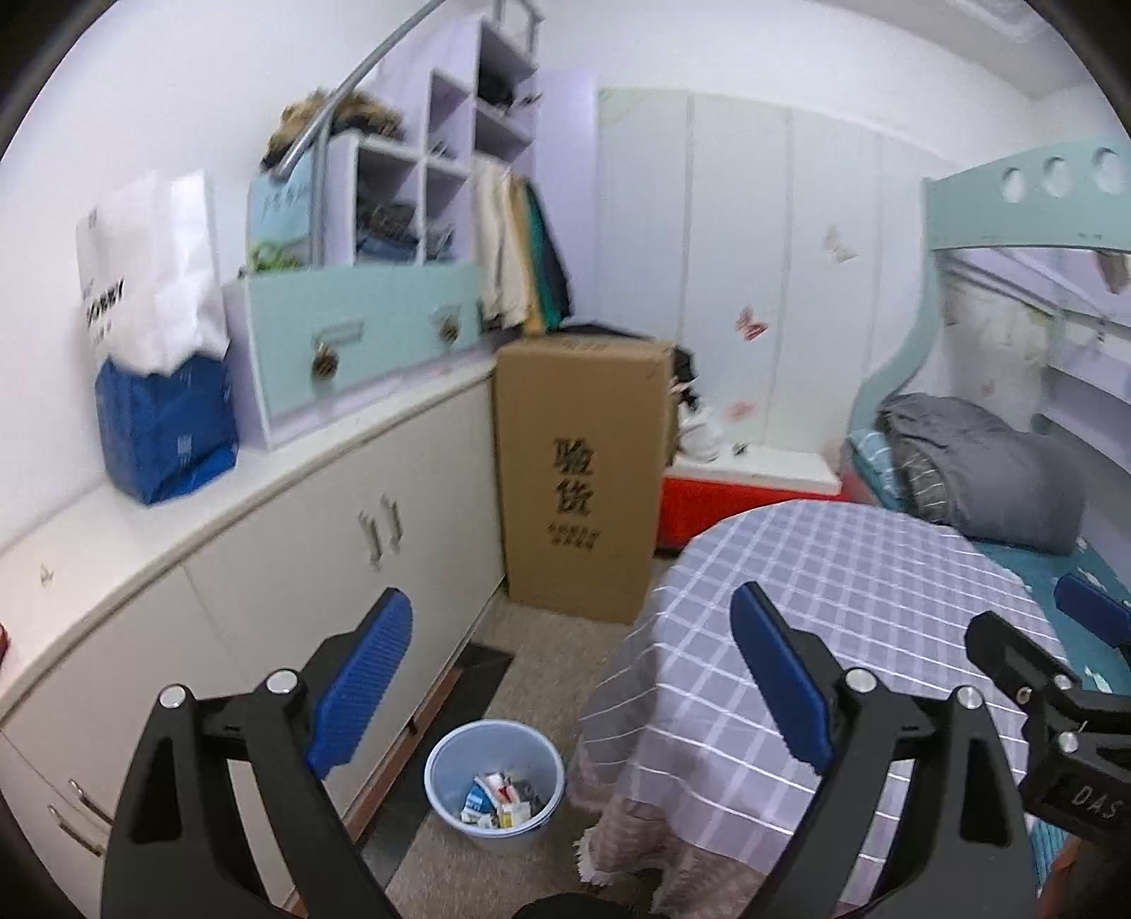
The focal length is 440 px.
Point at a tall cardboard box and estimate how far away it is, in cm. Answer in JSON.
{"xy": [583, 410], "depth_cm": 108.0}
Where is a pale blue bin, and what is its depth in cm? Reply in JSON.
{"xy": [481, 748], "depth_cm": 73.3}
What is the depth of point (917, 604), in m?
0.369
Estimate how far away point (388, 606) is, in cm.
10.2
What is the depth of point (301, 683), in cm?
6.9
